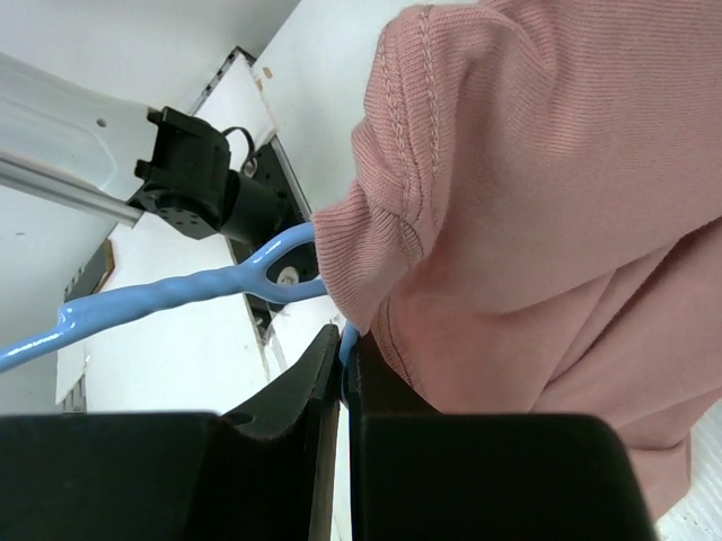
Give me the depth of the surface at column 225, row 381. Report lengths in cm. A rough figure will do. Somewhere near 45 centimeters.
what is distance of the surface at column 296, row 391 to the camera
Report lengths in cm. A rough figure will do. 9 centimeters.
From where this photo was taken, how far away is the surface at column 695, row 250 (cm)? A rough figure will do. The depth is 21 centimeters.
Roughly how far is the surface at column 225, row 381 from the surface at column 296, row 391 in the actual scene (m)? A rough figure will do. Just about 0.40 meters.
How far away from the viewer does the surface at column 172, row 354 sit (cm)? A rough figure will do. Somewhere near 54 centimeters.
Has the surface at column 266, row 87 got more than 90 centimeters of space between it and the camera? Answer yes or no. No
